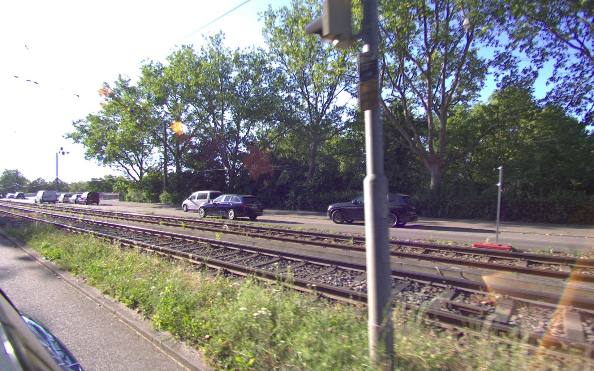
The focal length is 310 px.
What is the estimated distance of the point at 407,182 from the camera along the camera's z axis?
854 inches

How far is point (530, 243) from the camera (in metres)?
10.0

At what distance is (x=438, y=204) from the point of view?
19.0 metres

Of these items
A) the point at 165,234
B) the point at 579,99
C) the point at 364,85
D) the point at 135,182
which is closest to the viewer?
the point at 364,85

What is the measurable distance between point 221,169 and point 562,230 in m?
27.8

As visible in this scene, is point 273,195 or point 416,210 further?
point 273,195

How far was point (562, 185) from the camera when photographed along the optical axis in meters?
16.4

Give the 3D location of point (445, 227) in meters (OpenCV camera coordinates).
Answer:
(7.71, 2.10, 15.49)

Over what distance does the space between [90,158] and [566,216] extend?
1835 inches

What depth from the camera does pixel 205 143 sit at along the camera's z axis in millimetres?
36138

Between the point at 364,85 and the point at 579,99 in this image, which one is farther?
the point at 579,99

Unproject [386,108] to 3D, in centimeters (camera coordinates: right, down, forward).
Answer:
(64, -50, 209)

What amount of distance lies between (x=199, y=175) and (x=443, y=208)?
2450cm

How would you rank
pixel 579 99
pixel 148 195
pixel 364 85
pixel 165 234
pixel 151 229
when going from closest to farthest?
pixel 364 85 → pixel 165 234 → pixel 151 229 → pixel 579 99 → pixel 148 195

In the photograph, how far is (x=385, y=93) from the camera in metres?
2.04

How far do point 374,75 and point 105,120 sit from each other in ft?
179

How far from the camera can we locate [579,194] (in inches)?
611

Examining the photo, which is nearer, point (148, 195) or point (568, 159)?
point (568, 159)

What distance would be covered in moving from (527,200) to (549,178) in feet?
7.04

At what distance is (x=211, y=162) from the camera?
3528cm

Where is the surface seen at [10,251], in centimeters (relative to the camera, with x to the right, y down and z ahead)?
(-745, 171, 814)

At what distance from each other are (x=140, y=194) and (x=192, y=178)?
12.7 meters

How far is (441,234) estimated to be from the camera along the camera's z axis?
1260 centimetres
